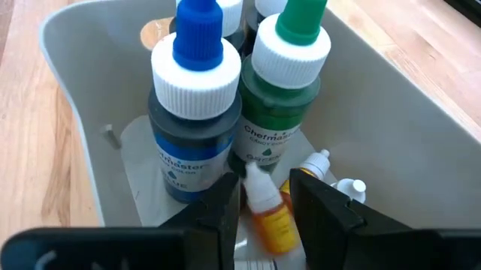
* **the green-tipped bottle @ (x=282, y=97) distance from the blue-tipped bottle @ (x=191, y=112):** 3.8 centimeters
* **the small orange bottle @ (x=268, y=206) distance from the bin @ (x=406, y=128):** 7.7 centimeters
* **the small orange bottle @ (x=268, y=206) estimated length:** 5.0 centimeters
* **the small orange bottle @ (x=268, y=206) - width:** 1.7 centimeters
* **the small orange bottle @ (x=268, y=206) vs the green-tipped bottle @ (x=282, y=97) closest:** the green-tipped bottle
